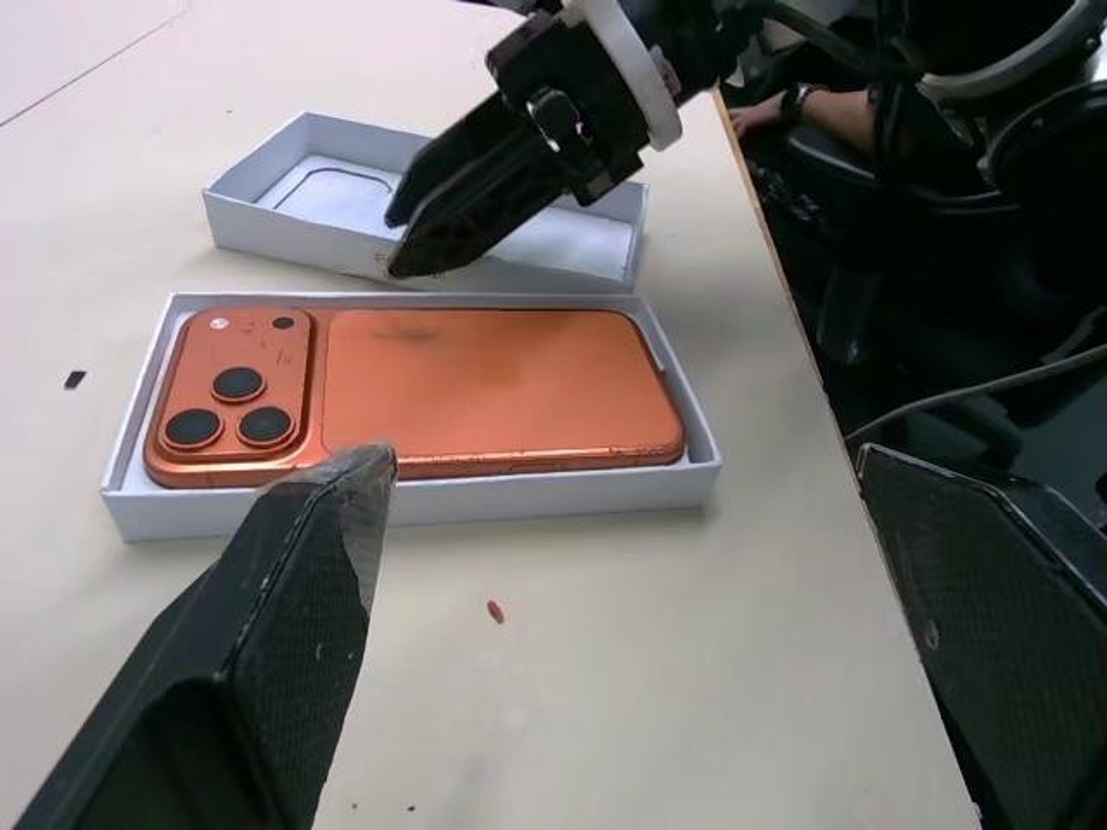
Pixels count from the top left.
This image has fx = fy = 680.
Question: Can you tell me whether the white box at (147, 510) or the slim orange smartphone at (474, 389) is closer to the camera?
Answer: white box

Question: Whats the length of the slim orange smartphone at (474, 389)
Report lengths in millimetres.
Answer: 160

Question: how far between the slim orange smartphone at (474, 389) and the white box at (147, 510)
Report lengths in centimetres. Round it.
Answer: 10

